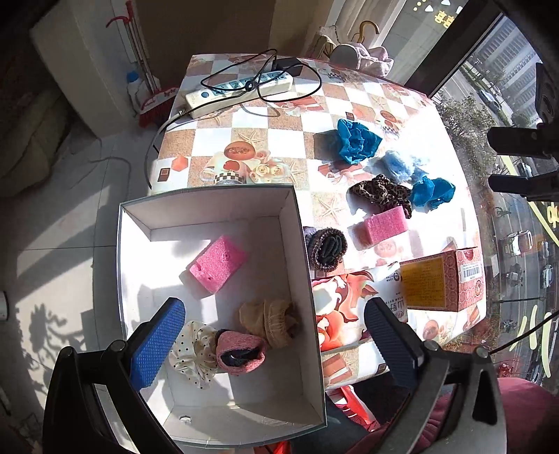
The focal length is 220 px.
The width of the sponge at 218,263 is 50mm.
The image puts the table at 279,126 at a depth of 362mm.
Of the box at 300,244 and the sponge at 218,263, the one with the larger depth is the sponge.
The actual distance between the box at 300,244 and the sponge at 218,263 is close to 112mm.
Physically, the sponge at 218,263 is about 70mm in length.
